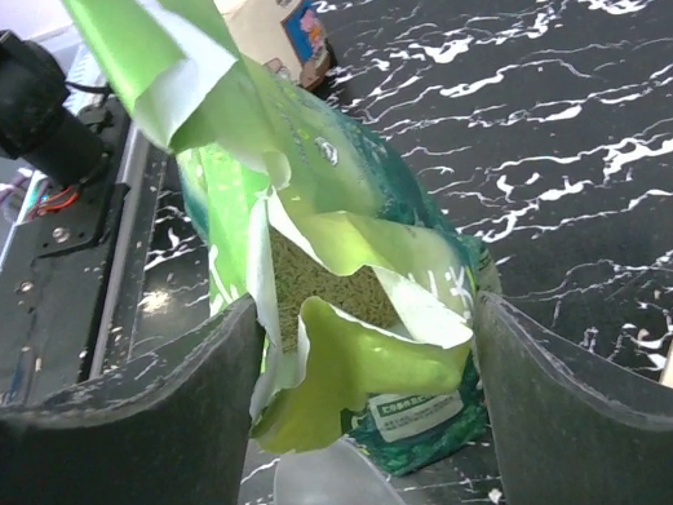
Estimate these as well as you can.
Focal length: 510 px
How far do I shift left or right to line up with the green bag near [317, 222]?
1.5 cm to the left to line up with the green bag near [317, 222].
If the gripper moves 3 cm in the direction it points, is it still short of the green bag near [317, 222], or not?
no
